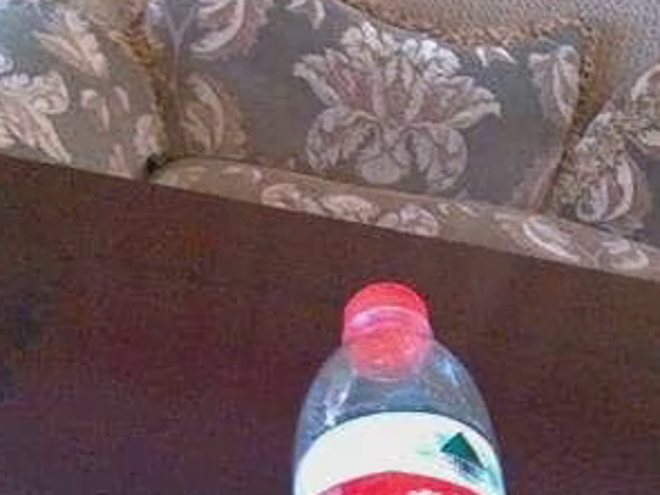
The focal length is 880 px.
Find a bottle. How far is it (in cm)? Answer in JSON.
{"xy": [397, 467], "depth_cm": 24.1}
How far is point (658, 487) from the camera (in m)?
0.34
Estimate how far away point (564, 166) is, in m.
1.40
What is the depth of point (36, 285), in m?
0.37
